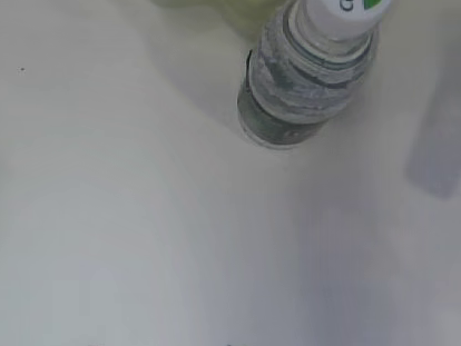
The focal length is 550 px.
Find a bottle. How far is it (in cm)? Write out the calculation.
Position in the image: (310, 62)
Edges: (259, 38), (359, 85)
Size in pixels = √((359 - 259)² + (85 - 38)²) = 110 px
Physical size ≈ 5.5 cm
Distance from the camera = focal length · physical size / size in pixels = 550 · 5.5 / 110 = 27.5 cm
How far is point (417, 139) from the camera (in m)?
0.38
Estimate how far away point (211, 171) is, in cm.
38.9
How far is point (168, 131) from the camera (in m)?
0.39
